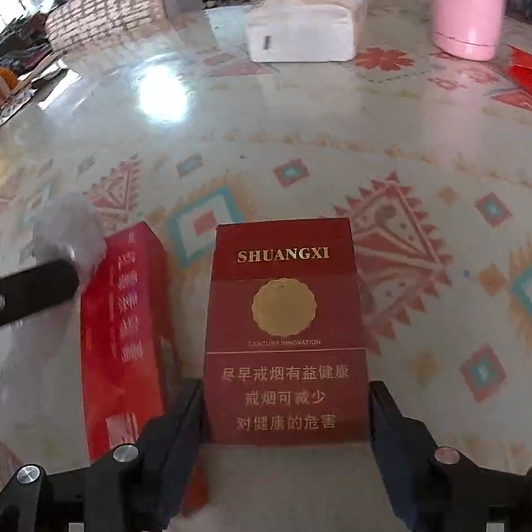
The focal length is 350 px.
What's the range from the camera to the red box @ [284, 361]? Roughly 10.1 centimetres
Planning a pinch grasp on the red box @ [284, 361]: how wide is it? Roughly 4.9 centimetres
